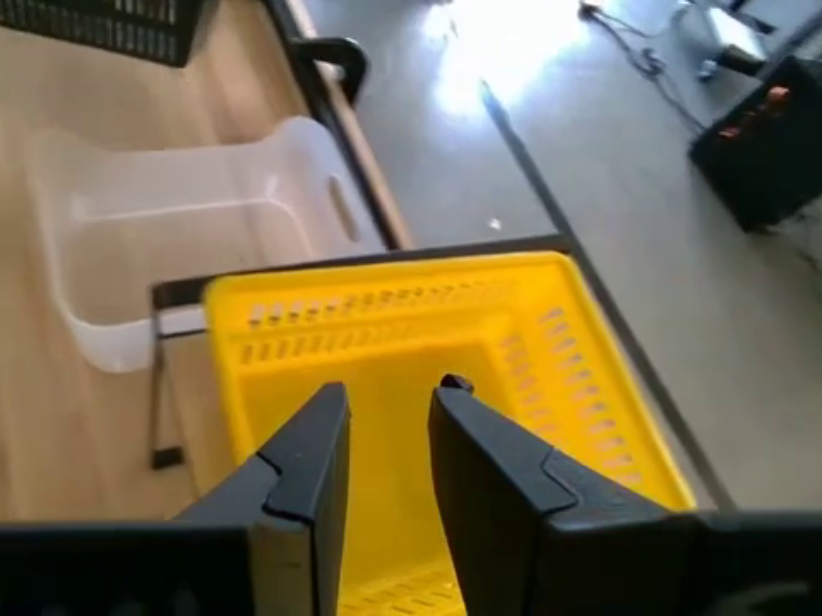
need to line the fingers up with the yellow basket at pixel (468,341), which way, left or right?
Looks like right.
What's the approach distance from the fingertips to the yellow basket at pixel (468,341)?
Around 5.7 in to go.
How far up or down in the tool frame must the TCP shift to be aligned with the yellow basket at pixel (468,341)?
Move 2.0 in down.
